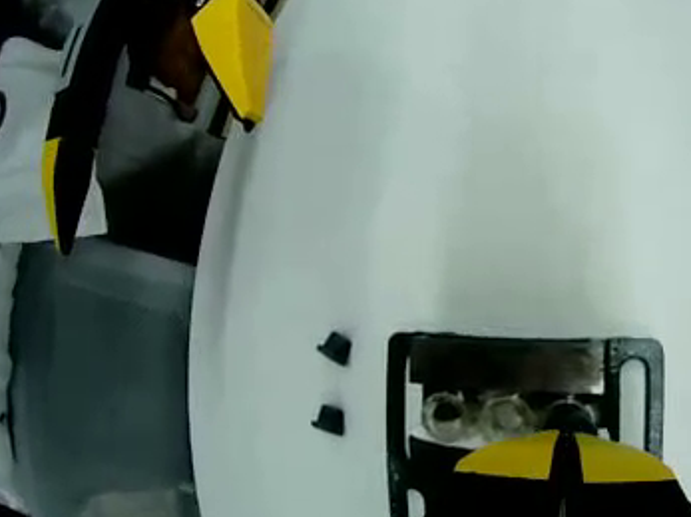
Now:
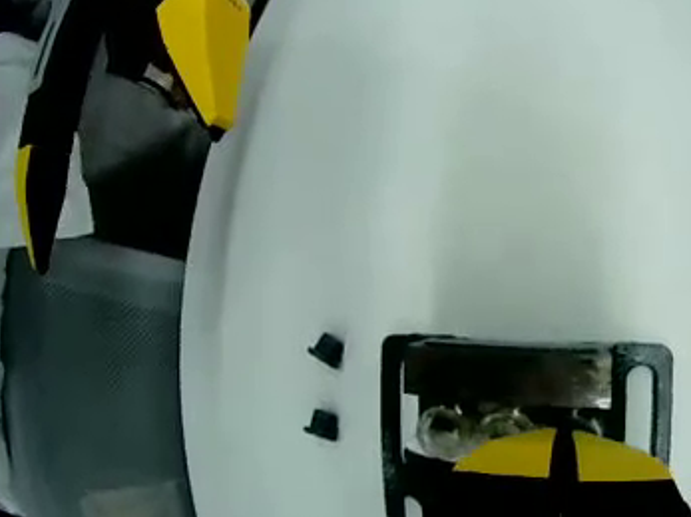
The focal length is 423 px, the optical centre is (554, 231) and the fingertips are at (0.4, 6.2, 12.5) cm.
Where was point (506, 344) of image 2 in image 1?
[505, 337]
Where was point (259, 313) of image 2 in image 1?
[268, 313]
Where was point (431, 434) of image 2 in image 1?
[434, 421]
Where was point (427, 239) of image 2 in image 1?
[429, 242]
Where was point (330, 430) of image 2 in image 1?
[336, 425]
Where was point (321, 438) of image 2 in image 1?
[328, 433]
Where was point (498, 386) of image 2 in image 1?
[498, 375]
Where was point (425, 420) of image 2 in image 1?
[429, 405]
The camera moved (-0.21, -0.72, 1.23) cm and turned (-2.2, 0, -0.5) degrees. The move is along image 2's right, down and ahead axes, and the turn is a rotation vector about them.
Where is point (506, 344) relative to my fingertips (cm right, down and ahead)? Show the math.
Same point in image 1: (505, 337)
Lens distortion: small
With the camera's turn undone = (505, 337) rotated by (2.2, 0, 0.5) degrees = (505, 319)
Parallax in y = 319 - 344 = -25 px
Pixels from centre = 319 - 231 = 88 px
Depth = (focal length * move down - pixels from centre * move ahead) / parallax = (423 * (-0.72) - 88 * 1.23) / (-25) = (-304.56 - 108.24) / (-25) = -412.8 / (-25) = 16.5 cm
Right of the camera = (x - centre x) * depth / focal length = (506 - 554) * 16.5 / 423 = -1.9 cm
Down from the camera = (y - centre y) * depth / focal length = (344 - 231) * 16.5 / 423 = 4.4 cm
Offset = (right, down, depth) - fingertips = (-1.9, 4.4, 16.5) - (0.4, 6.2, 12.5) = (-2.3, -1.8, 4.0) cm
Between the fingers? no
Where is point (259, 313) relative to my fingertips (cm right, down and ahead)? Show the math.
Same point in image 1: (268, 313)
Lens distortion: large, but it mostly cancels out here
With the camera's turn undone = (268, 313) rotated by (2.2, 0, 0.5) degrees = (269, 294)
Parallax in y = 294 - 313 = -19 px
Pixels from centre = 294 - 231 = 63 px
Depth = (focal length * move down - pixels from centre * move ahead) / parallax = (423 * (-0.72) - 63 * 1.23) / (-19) = (-304.56 - 77.49) / (-19) = -382.05 / (-19) = 20.1 cm
Right of the camera ≈ -17.3 cm
Down from the camera ≈ 4.8 cm
Offset = (right, down, depth) - fingertips = (-17.3, 4.8, 20.1) - (0.4, 6.2, 12.5) = (-17.7, -1.4, 7.6) cm
Between the fingers? no
